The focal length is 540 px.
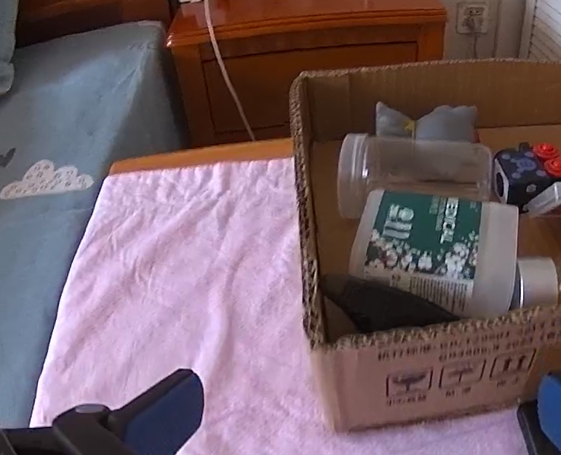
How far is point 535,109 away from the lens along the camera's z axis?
406 millimetres

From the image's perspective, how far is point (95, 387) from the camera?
11.57 inches

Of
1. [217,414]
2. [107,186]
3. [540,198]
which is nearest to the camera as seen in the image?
[217,414]

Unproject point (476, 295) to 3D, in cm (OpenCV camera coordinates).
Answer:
(9.3, 3.3, 24.6)

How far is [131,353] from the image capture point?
31.1 centimetres

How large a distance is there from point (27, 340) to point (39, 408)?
0.173m

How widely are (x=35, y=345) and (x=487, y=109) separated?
0.431 m

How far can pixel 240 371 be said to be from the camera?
0.957ft

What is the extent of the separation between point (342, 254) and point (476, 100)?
7.16 inches

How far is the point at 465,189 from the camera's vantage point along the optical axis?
0.298 m

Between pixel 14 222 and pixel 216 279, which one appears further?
pixel 14 222

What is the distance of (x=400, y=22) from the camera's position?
84.8 centimetres

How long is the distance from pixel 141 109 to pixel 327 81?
0.463 meters

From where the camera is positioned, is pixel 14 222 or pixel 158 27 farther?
pixel 158 27

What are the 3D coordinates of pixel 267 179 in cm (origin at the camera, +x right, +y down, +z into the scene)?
(-1.0, -3.7, 41.7)

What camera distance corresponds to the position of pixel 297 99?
1.177ft

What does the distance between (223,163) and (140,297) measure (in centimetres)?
14.5

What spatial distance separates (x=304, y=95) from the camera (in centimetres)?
38.6

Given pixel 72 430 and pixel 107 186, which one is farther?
pixel 107 186

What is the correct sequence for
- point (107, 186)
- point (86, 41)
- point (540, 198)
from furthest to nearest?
point (86, 41) > point (107, 186) > point (540, 198)

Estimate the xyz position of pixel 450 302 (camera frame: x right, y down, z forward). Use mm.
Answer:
(82, 36, 252)

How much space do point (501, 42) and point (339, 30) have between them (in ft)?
2.145

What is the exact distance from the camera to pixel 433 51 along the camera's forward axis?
35.29 inches
